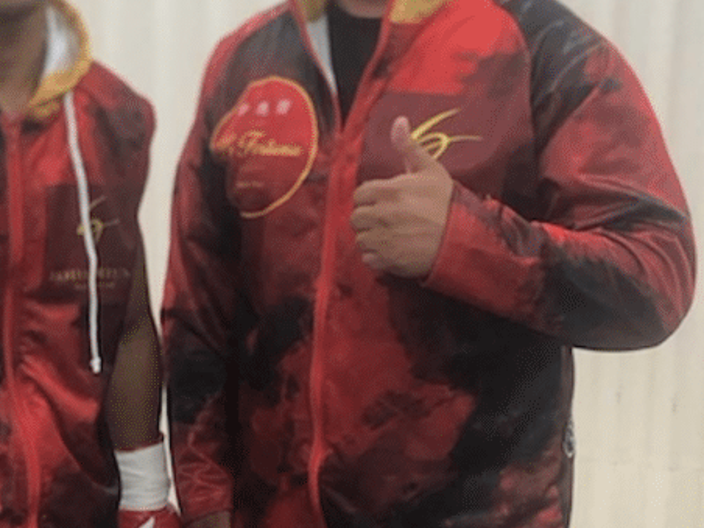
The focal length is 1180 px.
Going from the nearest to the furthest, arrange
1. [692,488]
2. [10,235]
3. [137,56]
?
[10,235] < [137,56] < [692,488]

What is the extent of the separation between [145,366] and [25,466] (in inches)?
6.7

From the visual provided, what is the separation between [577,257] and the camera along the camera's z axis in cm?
108

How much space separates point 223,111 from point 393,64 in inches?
7.4

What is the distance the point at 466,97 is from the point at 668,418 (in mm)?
1313

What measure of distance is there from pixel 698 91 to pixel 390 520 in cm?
121

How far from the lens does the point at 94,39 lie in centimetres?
175

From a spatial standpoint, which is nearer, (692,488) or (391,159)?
(391,159)

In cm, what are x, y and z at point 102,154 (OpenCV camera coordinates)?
(-23, -10, 109)

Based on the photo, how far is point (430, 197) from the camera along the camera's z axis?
41.5 inches

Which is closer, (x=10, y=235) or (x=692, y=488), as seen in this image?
(x=10, y=235)

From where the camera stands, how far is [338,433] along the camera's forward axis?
1.18m

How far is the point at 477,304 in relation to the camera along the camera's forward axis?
1.11 metres

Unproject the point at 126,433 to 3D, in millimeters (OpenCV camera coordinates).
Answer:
(-229, 172, 1200)

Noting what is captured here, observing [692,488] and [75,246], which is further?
[692,488]

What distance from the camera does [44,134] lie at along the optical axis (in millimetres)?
1044

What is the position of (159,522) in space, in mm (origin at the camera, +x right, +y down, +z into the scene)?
(-196, 262, 1208)

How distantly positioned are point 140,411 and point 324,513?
0.69ft

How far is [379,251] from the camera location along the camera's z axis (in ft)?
3.49

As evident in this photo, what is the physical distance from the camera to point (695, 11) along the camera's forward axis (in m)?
2.08

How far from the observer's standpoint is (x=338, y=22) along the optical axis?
117 centimetres

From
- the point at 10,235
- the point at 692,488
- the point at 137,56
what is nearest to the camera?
the point at 10,235

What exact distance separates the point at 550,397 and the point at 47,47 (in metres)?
0.59
